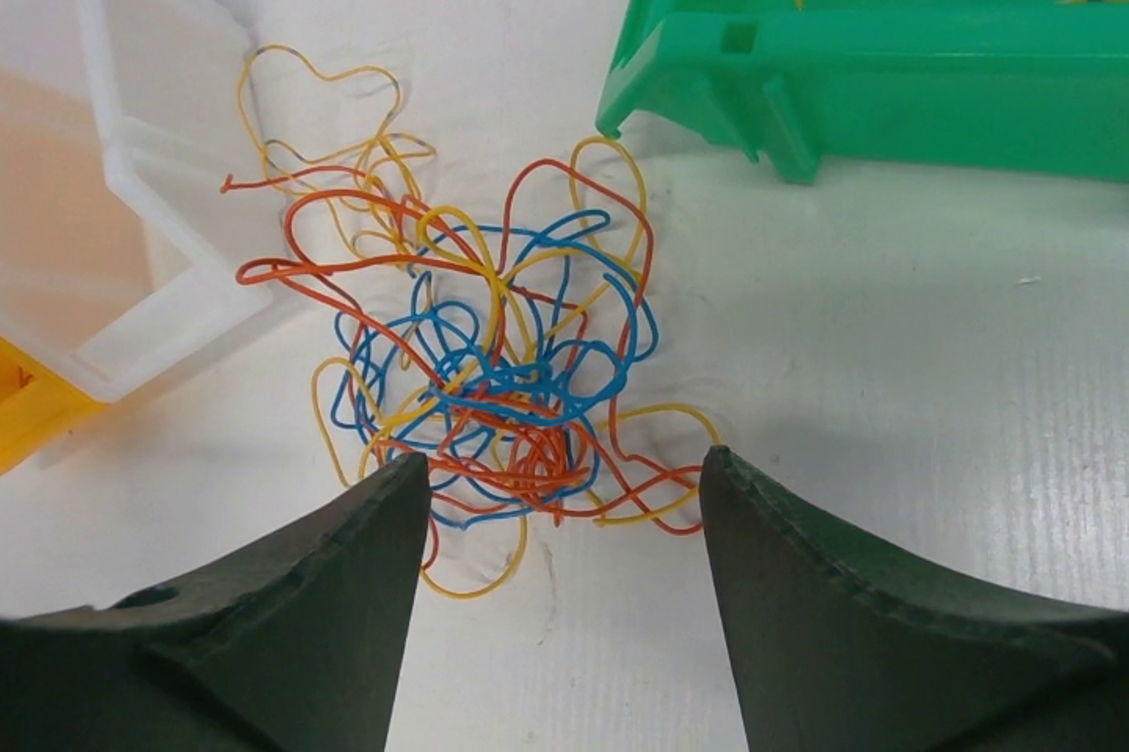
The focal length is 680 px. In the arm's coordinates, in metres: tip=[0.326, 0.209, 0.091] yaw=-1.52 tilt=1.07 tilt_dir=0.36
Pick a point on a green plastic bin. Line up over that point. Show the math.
Green plastic bin: pixel (894, 69)
Spot straight below the gripper: (683, 460)
Offset right in the picture ≈ 0.071 m
Offset up in the picture ≈ 0.072 m
Picture right, in the arm's axes = (cos(yaw), sin(yaw)) = (cos(-1.52), sin(-1.52)) = (0.051, -0.999)
Picture up, in the arm's axes = (-sin(yaw), cos(yaw)) = (0.999, 0.051)
Move = offset right × picture right + offset up × picture up = 0.071 × (0.051, -0.999) + 0.072 × (0.999, 0.051) = (0.076, -0.067) m
Goal = tip + move = (0.326, 0.209) + (0.076, -0.067) = (0.402, 0.142) m
Distance to move = √(0.076² + (-0.067)²) = 0.101 m
Lined up already (within 0.02 m)? 0.101 ≥ 0.02, so no
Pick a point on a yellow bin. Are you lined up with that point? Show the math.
Yellow bin: pixel (27, 408)
Spot straight below the gripper: (683, 460)
Offset right in the picture ≈ -0.319 m
Offset up in the picture ≈ 0.026 m
Picture right, in the arm's axes = (cos(yaw), sin(yaw)) = (cos(-1.52), sin(-1.52)) = (0.051, -0.999)
Picture up, in the arm's axes = (-sin(yaw), cos(yaw)) = (0.999, 0.051)
Move = offset right × picture right + offset up × picture up = -0.319 × (0.051, -0.999) + 0.026 × (0.999, 0.051) = (0.010, 0.320) m
Goal = tip + move = (0.326, 0.209) + (0.010, 0.320) = (0.336, 0.529) m
Distance to move = √(0.010² + 0.320²) = 0.320 m
Lined up (within 0.02 m)? 0.320 ≥ 0.02, so no
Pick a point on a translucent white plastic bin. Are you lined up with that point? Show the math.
Translucent white plastic bin: pixel (91, 320)
Spot straight below the gripper: (683, 460)
Offset right in the picture ≈ -0.278 m
Offset up in the picture ≈ 0.067 m
Picture right, in the arm's axes = (cos(yaw), sin(yaw)) = (cos(-1.52), sin(-1.52)) = (0.051, -0.999)
Picture up, in the arm's axes = (-sin(yaw), cos(yaw)) = (0.999, 0.051)
Move = offset right × picture right + offset up × picture up = -0.278 × (0.051, -0.999) + 0.067 × (0.999, 0.051) = (0.053, 0.281) m
Goal = tip + move = (0.326, 0.209) + (0.053, 0.281) = (0.379, 0.490) m
Distance to move = √(0.053² + 0.281²) = 0.286 m
Lined up (within 0.02 m)? 0.286 ≥ 0.02, so no
